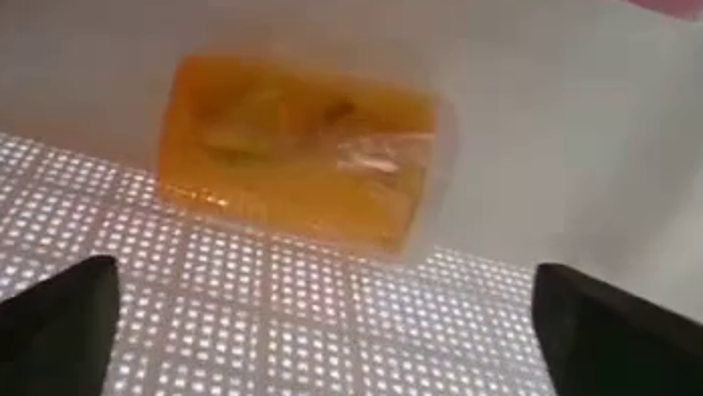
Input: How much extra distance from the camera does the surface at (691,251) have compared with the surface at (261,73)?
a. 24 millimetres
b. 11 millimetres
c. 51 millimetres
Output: c
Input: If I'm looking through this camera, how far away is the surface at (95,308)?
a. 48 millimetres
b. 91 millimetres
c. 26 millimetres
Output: b
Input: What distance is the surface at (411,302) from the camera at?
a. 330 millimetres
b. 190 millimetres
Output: b
